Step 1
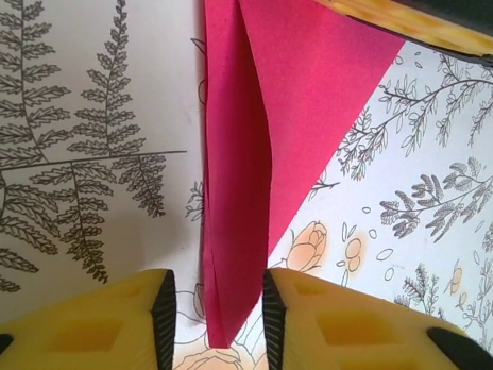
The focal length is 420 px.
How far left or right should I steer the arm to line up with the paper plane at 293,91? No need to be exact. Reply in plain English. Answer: Something like 2 centimeters to the right.
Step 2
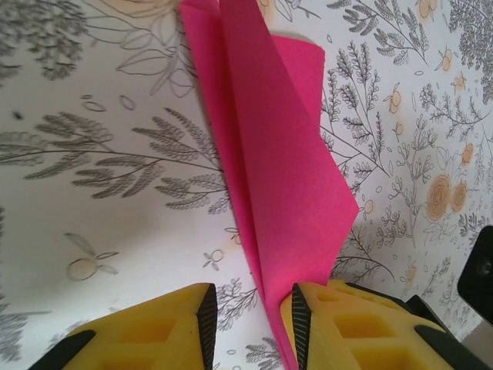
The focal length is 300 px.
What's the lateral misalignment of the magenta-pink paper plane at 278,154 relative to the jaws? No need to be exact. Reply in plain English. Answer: Probably 1 centimeter to the right.
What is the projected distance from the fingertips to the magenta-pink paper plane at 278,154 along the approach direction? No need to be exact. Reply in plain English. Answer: 3 centimeters in the pointing direction.
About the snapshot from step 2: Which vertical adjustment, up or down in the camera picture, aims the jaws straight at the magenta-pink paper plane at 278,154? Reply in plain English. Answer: Go up to aim at the magenta-pink paper plane at 278,154.
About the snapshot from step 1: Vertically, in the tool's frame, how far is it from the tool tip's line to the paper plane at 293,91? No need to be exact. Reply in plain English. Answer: 3 centimeters up.
